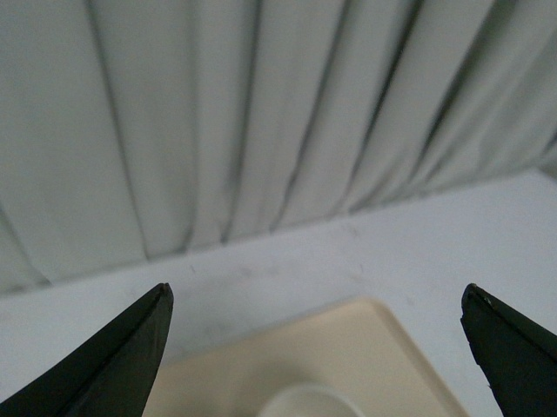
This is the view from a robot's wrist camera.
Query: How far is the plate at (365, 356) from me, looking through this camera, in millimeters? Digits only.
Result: 386
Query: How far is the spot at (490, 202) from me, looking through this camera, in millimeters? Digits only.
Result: 655
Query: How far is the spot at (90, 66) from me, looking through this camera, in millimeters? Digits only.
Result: 250
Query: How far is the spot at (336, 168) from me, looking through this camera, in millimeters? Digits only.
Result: 445
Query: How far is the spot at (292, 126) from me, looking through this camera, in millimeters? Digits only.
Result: 359
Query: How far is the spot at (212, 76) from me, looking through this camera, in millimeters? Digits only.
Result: 294
